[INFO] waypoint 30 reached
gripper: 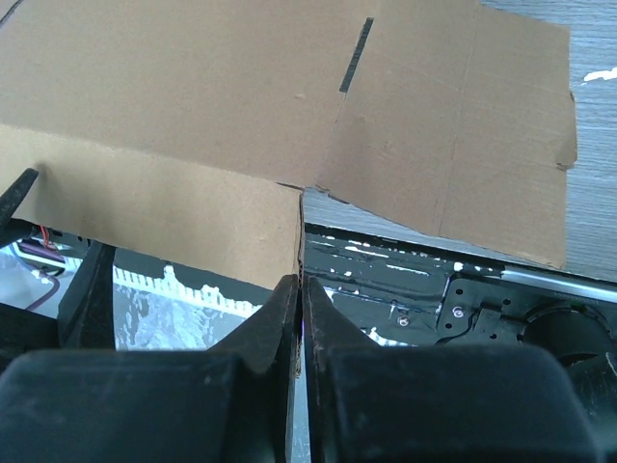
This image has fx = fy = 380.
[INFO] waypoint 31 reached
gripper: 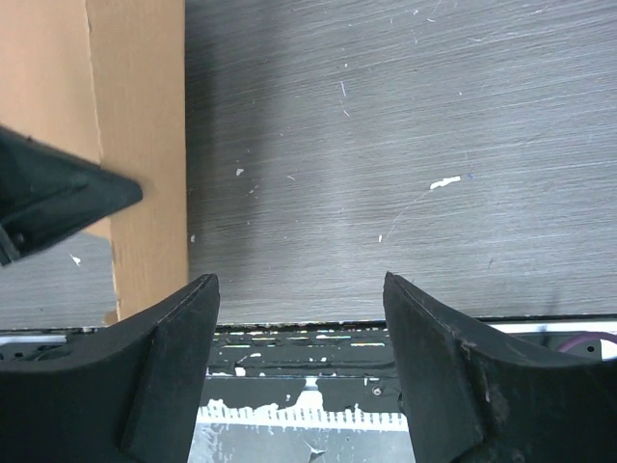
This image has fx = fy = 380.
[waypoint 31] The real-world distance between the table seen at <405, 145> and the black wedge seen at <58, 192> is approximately 32.5 cm.
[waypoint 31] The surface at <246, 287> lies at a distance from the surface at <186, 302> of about 36.6 cm.
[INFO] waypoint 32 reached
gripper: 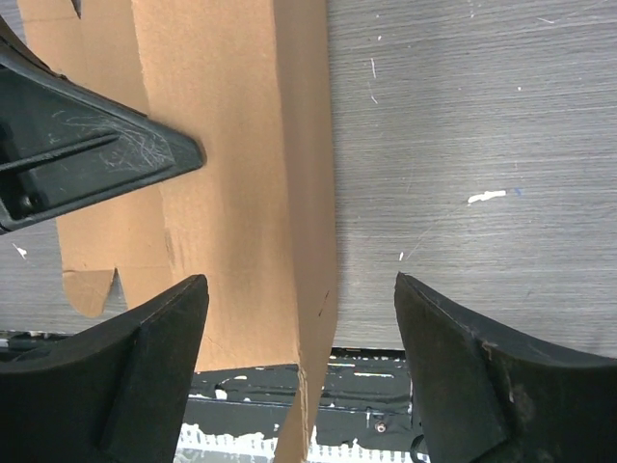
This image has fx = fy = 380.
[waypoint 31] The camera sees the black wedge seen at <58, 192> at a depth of 21.4 cm.
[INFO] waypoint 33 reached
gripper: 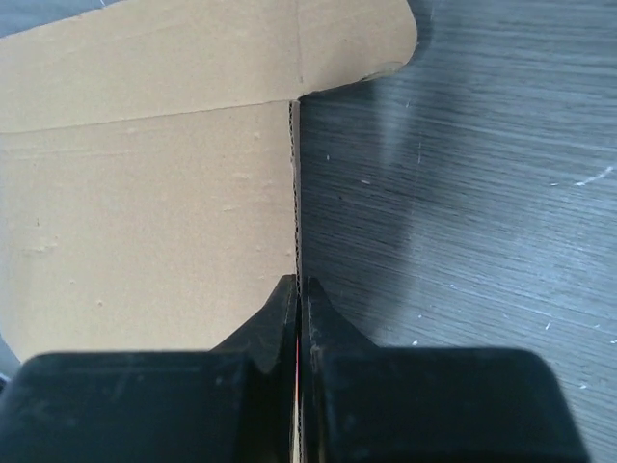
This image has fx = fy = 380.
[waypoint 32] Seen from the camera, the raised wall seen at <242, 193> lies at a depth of 17.8 cm.
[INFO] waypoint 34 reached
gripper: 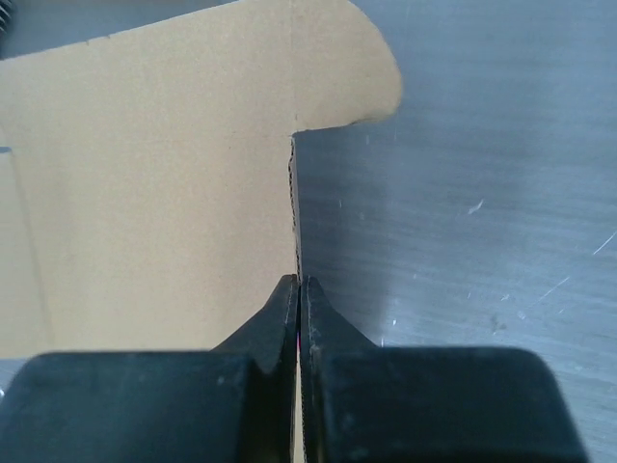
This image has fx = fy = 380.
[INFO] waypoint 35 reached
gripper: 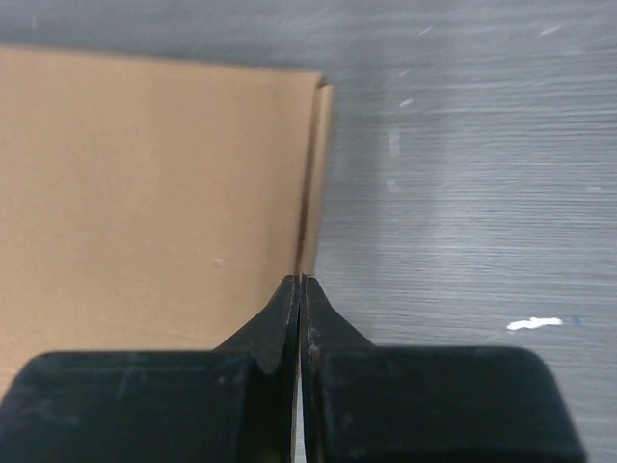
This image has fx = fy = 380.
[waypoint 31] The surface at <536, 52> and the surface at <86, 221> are 42.3 cm apart.
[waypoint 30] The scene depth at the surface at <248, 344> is 8.1 cm.
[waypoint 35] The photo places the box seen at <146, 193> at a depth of 20.8 cm.
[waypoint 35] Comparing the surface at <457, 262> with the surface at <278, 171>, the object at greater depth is the surface at <457, 262>.
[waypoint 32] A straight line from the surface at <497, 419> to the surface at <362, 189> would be 29.2 cm long.
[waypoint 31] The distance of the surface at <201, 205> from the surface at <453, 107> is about 31.1 cm.
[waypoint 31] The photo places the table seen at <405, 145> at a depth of 40.8 cm.
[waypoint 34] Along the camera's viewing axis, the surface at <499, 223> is 28.7 cm out.
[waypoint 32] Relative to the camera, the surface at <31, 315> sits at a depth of 44.7 cm.
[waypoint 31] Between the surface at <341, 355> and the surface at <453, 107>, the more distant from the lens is the surface at <341, 355>.
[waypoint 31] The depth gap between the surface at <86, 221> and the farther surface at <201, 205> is 24.8 cm.
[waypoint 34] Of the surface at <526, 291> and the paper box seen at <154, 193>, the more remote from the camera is the paper box seen at <154, 193>.
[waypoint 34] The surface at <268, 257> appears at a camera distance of 32.0 cm.
